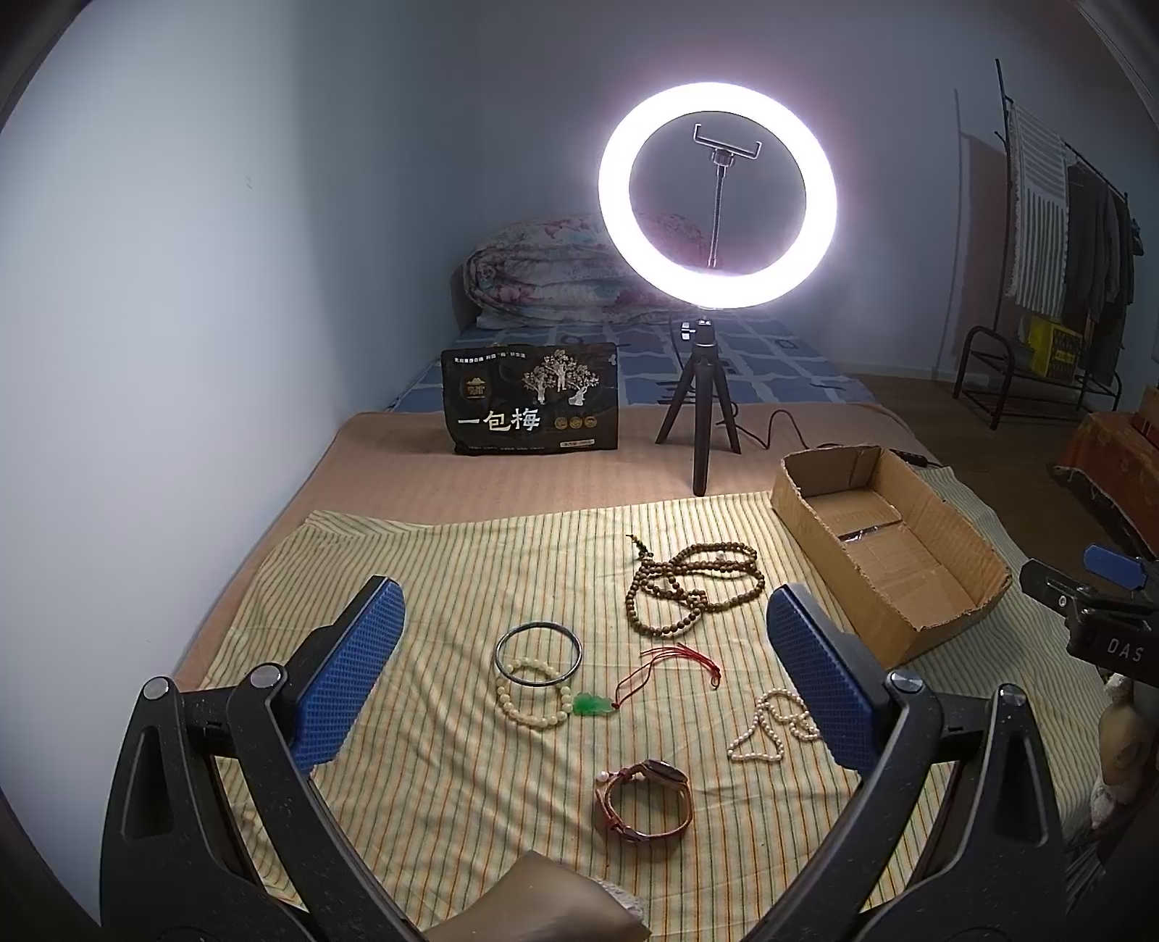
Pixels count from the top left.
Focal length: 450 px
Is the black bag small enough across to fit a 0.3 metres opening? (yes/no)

Yes.

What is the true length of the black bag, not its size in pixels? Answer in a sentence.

The overall length of the black bag works out to 0.24 metres.

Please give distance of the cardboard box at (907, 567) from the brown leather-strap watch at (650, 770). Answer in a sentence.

The segment joining the cardboard box at (907, 567) and the brown leather-strap watch at (650, 770) has a length of 0.34 metres.

